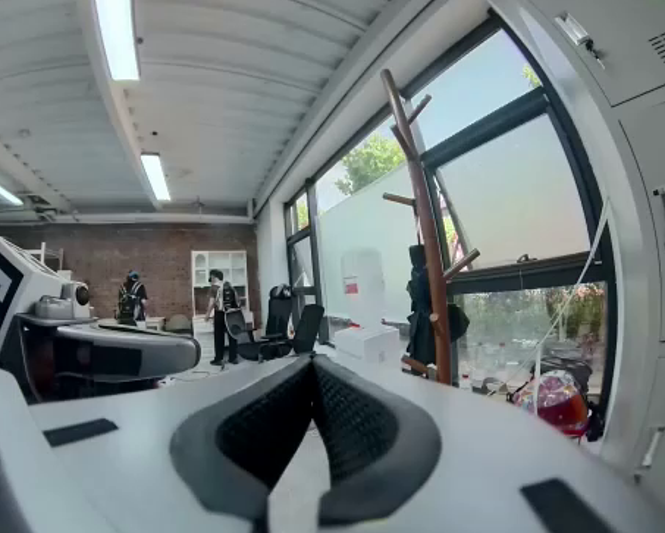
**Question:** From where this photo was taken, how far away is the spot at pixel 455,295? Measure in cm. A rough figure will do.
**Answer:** About 133 cm

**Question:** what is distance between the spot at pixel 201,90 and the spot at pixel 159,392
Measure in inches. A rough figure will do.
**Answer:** About 91 in

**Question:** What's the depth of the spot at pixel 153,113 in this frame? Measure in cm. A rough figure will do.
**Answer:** About 146 cm

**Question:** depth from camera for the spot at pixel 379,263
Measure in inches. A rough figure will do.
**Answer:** About 51 in

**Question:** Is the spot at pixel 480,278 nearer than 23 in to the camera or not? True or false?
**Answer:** False

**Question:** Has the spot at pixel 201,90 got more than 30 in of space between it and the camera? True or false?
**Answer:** True

